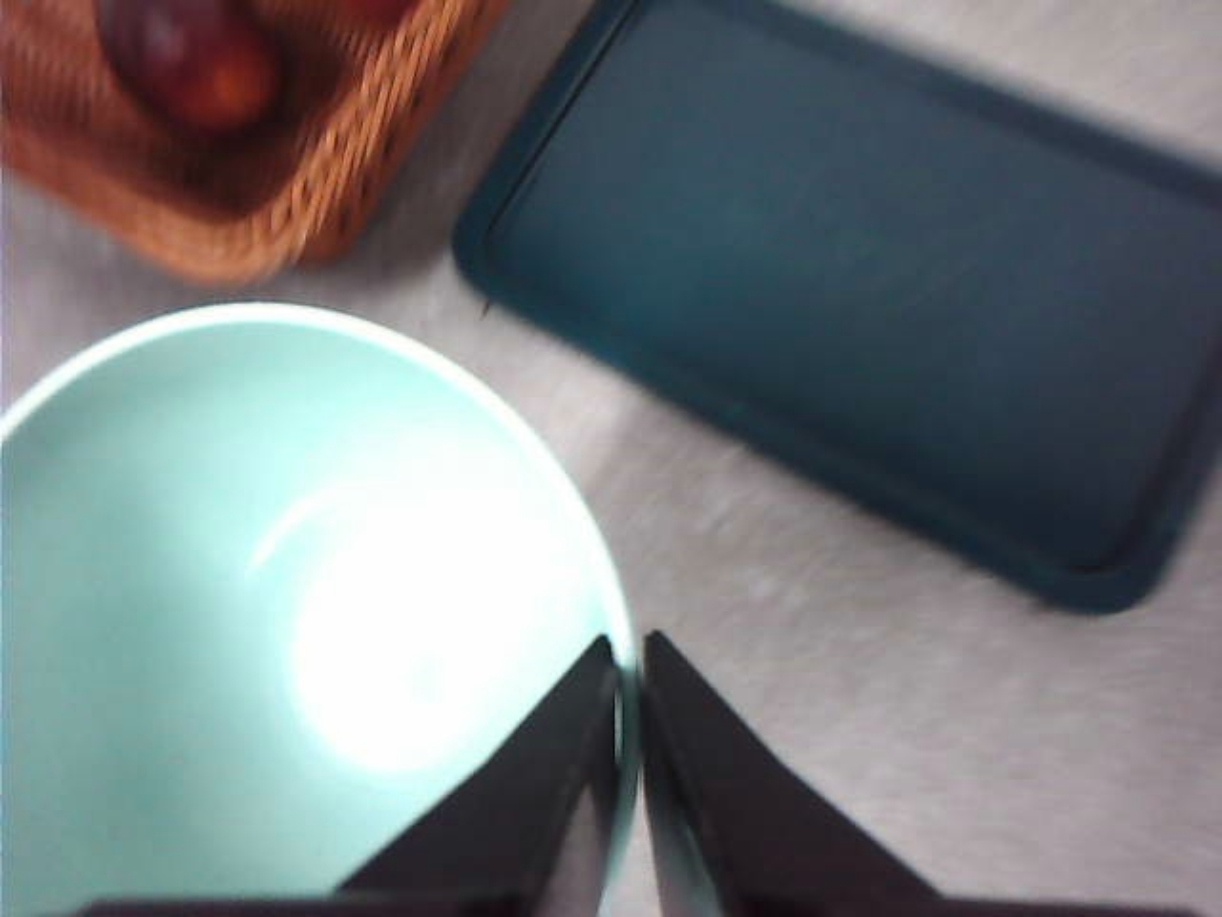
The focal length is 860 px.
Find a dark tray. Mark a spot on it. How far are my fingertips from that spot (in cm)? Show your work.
Where the fingertips would meet: pixel (633, 662), depth ≈ 12.3 cm
Dark tray: pixel (927, 285), depth ≈ 29.8 cm
Forward = object depth - fingertip depth = 29.8 - 12.3 = 17.5 cm
Right of the fingertips ≈ 10.3 cm
Down from the fingertips ≈ -8.8 cm
Straight-line distance = √(forward² + right² + down²) = √(17.5² + 10.3² + (-8.8)²) = 22.1 cm
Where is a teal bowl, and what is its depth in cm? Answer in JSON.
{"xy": [302, 568], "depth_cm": 17.7}
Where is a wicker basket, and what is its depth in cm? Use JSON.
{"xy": [210, 201], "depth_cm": 34.2}
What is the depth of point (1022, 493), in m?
0.276
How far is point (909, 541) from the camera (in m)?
0.281
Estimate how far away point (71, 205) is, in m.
0.291
